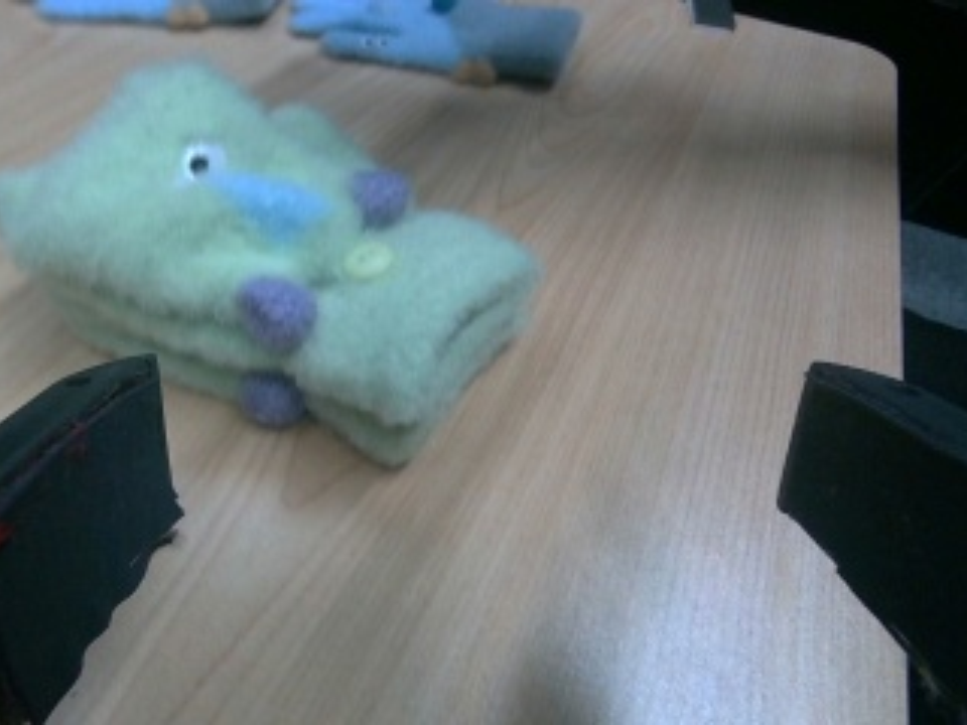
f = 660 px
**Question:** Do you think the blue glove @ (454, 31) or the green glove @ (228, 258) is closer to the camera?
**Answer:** That would be the green glove.

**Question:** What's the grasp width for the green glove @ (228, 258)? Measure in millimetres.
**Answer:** 104 mm

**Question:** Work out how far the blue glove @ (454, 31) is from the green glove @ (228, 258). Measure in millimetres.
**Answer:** approx 201 mm

